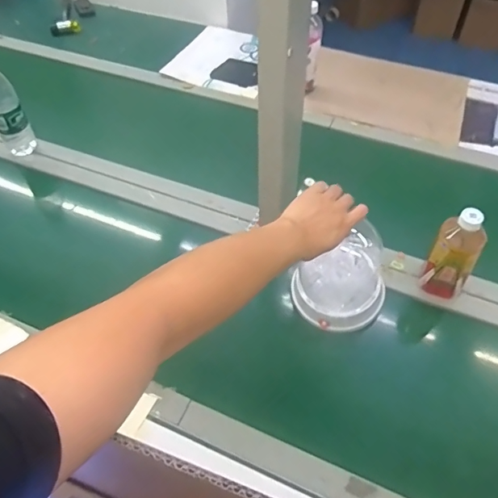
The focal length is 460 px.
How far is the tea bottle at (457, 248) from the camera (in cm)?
72.5
